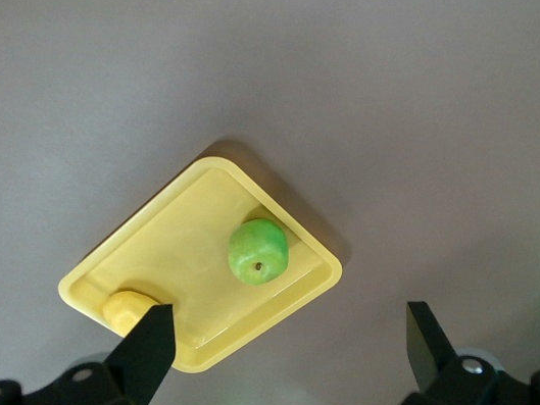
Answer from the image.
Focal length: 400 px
[INFO] the apple at (258, 251) sideways distance from gripper (cm): 5.7 to the left
[INFO] end effector approach offset of the apple at (258, 251) (cm): 31.0
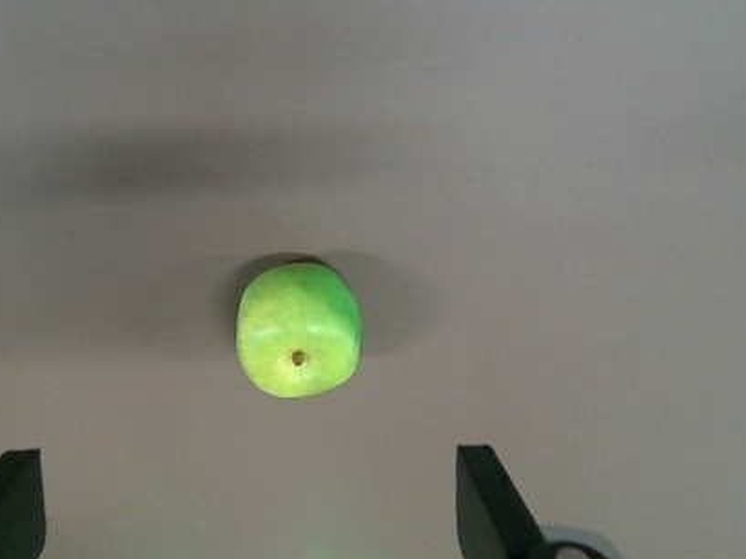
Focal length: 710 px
[INFO] the apple at (298, 323) sideways distance from gripper (cm): 1.4 to the right
[INFO] end effector approach offset of the apple at (298, 323) (cm): 24.1
